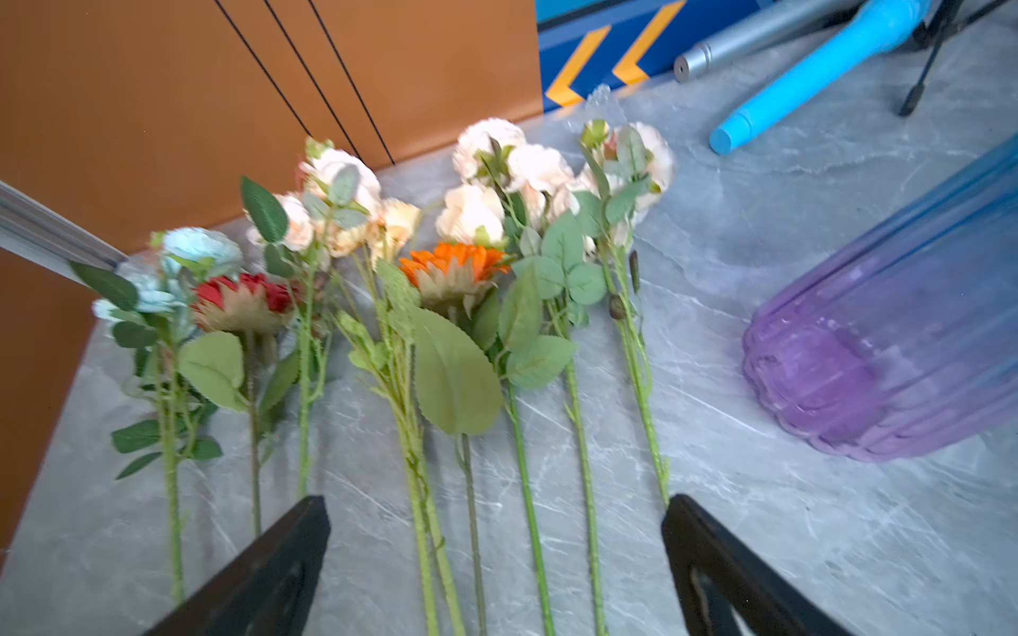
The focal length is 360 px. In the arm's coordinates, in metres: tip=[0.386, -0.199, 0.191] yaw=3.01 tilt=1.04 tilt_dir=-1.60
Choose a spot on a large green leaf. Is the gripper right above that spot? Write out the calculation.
Large green leaf: at (263, 206)
Spot straight below the gripper: (542, 536)
Gap right in the image ≈ -0.212 m
Gap up in the image ≈ 0.224 m
Image right, in the arm's axes = (cos(yaw), sin(yaw)) = (cos(3.01), sin(3.01)) = (-0.991, 0.131)
Image up, in the arm's axes = (-sin(yaw), cos(yaw)) = (-0.131, -0.991)
Move = gap right · image right + gap up · image up = -0.212 · (-0.991, 0.131) + 0.224 · (-0.131, -0.991) = (0.181, -0.250) m
Goal = tip + move = (0.386, -0.199) + (0.181, -0.250) = (0.567, -0.449) m
Length of the move = √(0.181² + (-0.250)²) = 0.309 m
Lined up (within 0.02 m)? 0.309 ≥ 0.02, so no
